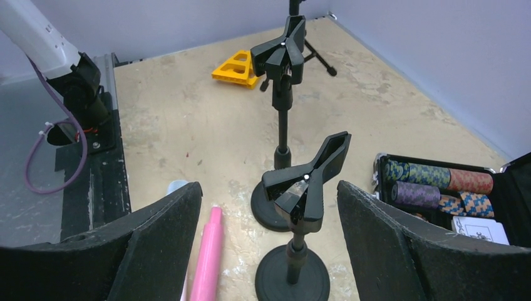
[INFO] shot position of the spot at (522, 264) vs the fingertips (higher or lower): lower
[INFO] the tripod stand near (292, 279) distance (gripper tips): 0.265 meters
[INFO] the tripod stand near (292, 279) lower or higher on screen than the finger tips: lower
